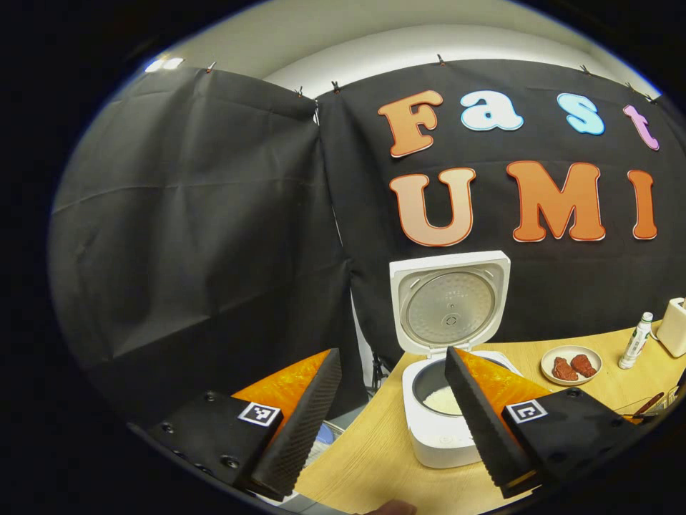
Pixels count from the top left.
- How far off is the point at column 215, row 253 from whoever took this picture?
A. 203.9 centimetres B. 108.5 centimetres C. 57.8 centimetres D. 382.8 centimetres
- C
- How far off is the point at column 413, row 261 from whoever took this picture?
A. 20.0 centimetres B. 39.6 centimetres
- B
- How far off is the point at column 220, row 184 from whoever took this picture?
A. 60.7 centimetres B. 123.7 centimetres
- A
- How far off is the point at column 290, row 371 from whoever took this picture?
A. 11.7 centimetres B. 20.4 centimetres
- A
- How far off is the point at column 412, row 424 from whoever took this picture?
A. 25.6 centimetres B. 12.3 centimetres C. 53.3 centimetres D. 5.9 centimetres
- A
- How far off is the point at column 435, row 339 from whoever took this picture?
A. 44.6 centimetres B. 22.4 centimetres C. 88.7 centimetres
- A
